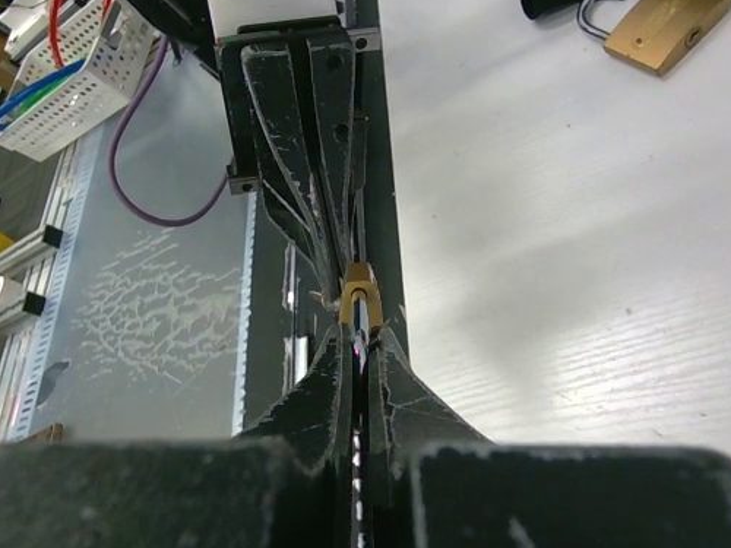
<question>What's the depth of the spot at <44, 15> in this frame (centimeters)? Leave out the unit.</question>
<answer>112.9</answer>
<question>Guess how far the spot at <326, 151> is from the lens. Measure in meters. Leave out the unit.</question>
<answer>0.272</answer>
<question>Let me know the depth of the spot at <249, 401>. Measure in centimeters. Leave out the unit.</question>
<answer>48.0</answer>
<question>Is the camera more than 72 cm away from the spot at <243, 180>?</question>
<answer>no</answer>
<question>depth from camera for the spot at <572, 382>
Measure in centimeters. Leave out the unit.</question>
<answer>34.0</answer>
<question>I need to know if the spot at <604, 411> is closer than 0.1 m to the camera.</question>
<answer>no</answer>
